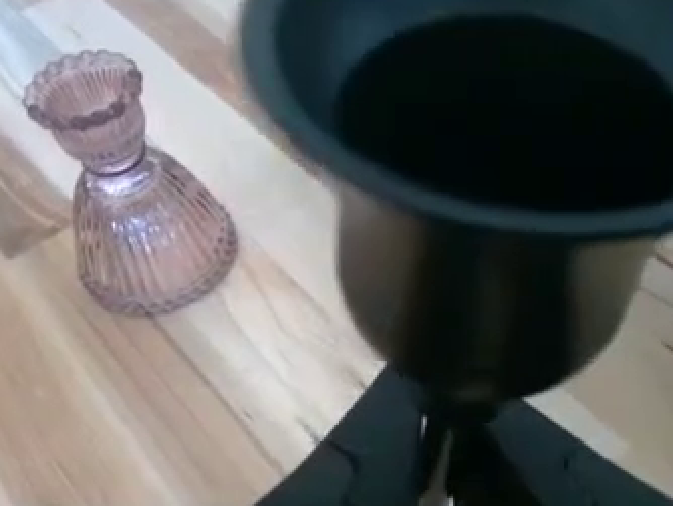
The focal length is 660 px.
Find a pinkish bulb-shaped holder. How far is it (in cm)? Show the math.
Pixel: (154, 222)
Opposite edges: (94, 52), (175, 310)
Size in the image = sqrt((175 - 94)**2 + (310 - 52)**2) = 270 px
True size ~ 10.2 cm
Distance from the camera = focal length * true size / size in the image = 660 * 10.2 / 270 = 24.9 cm
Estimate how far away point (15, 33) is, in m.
0.387
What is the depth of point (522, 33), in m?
0.076
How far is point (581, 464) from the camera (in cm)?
7.0
